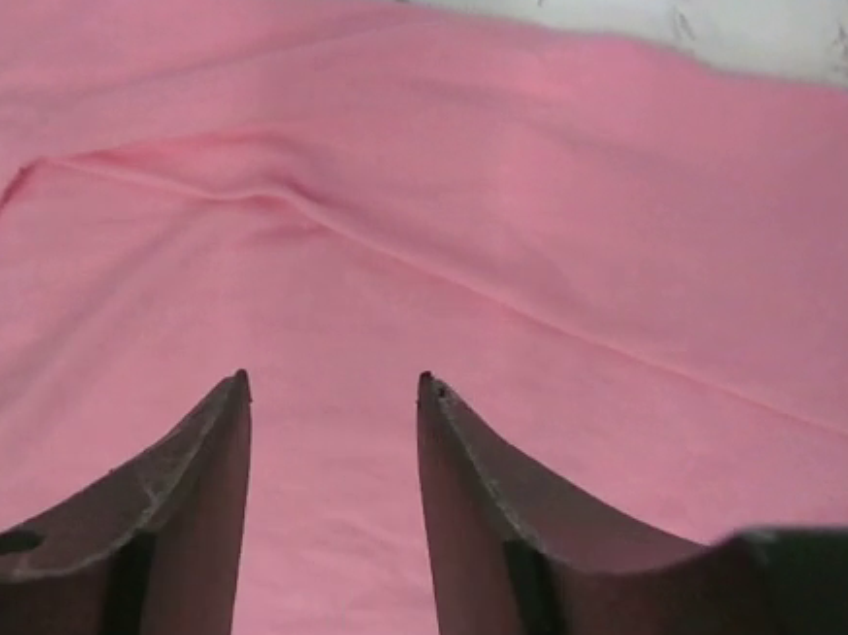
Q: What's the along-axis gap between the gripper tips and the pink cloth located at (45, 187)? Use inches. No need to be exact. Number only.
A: 6
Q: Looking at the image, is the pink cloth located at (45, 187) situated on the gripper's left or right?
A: left
